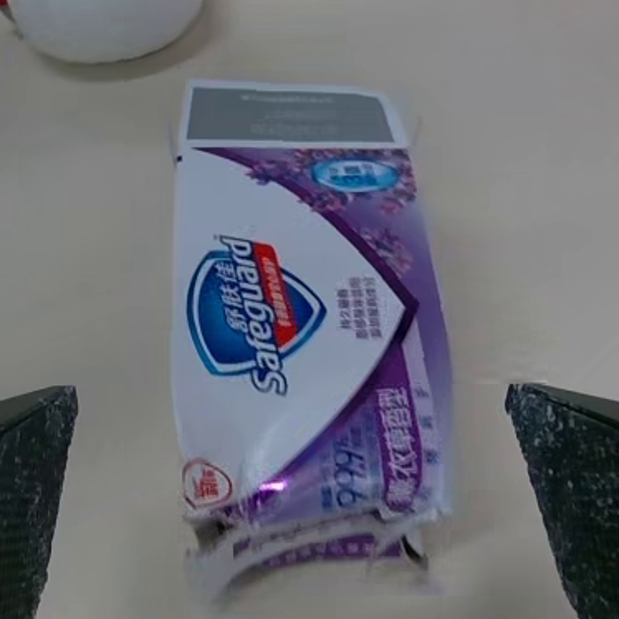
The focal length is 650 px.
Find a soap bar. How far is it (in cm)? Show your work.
Position in the image: (313, 356)
Opposite edges: (174, 329), (441, 310)
Apparent size = √((441 − 174)² + (329 − 310)²) = 268 px
Actual size ≈ 5.4 cm
Distance from the camera = focal length × actual size ÷ apparent size = 650 × 5.4 ÷ 268 = 13.1 cm
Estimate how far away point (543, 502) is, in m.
0.095
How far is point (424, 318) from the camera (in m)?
0.131
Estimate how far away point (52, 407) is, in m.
0.093
